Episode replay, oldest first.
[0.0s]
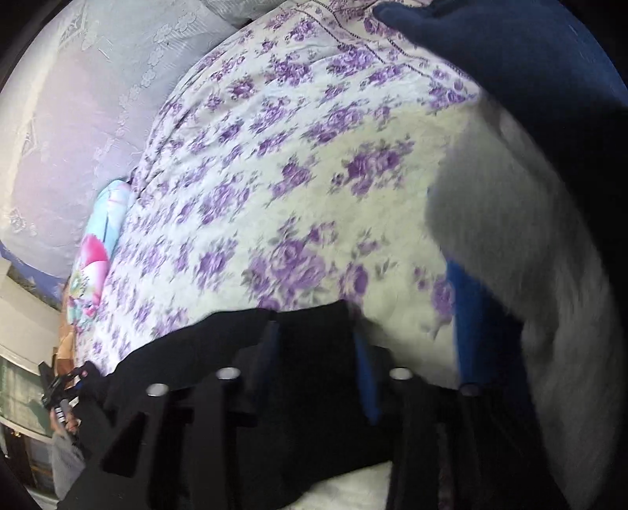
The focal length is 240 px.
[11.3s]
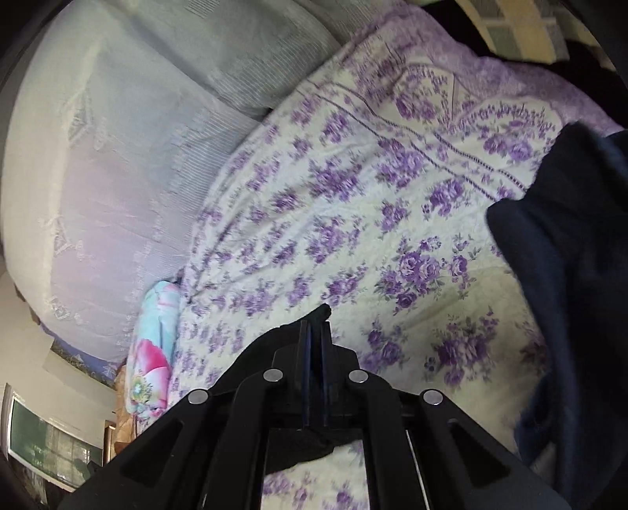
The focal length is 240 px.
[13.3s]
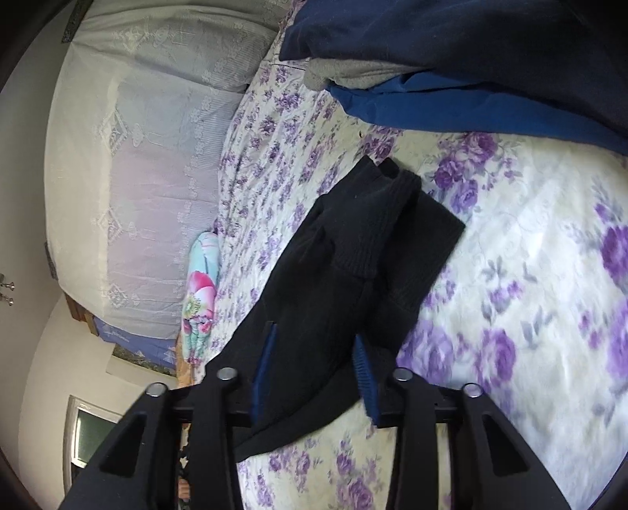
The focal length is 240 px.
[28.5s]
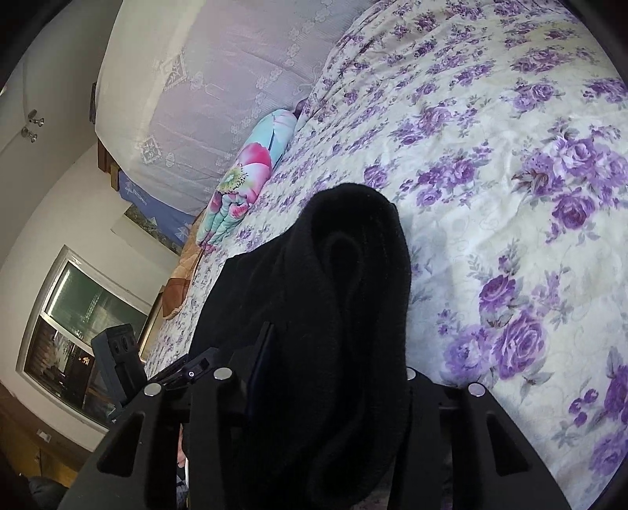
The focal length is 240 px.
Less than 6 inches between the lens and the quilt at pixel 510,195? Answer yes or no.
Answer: yes
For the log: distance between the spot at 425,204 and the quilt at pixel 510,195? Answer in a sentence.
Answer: It comes to 2.1 inches.
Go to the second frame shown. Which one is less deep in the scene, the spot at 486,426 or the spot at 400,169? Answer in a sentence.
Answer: The closer one is the spot at 486,426.
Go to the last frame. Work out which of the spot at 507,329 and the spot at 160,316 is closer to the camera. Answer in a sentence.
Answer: It's the spot at 507,329.
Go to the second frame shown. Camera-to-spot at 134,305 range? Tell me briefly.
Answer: Close to 28.7 inches.
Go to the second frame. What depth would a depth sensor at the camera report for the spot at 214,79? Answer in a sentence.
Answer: I'd estimate 12.9 inches.
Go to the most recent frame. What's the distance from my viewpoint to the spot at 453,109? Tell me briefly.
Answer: 6.0 inches from the camera.
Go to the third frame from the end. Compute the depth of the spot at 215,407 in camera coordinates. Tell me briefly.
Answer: Maybe 2.5 inches.
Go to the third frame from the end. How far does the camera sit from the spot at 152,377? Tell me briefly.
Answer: About 19.1 inches.
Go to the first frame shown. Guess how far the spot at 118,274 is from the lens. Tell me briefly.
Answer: Roughly 16.9 inches from the viewpoint.
